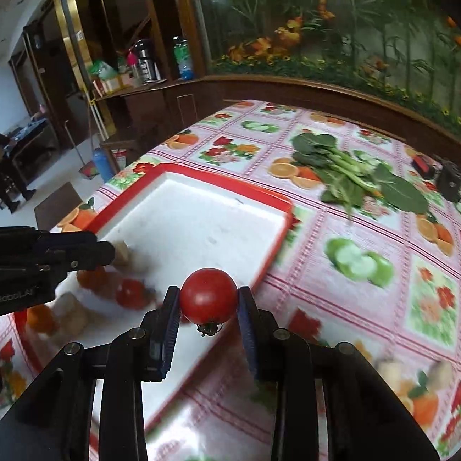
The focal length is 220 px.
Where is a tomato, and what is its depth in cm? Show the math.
Location: (209, 293)
Edge pixels: (187, 318), (231, 277)
Apparent span = sqrt((231 - 187)^2 + (318 - 277)^2) = 60 px
True span: about 3.2 cm
Depth = focal length * true span / apparent span = 220 * 3.2 / 60 = 11.7 cm
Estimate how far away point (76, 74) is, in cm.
140.1
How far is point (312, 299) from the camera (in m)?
0.174
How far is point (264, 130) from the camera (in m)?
0.393
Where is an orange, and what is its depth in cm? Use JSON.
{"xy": [39, 316], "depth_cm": 16.9}
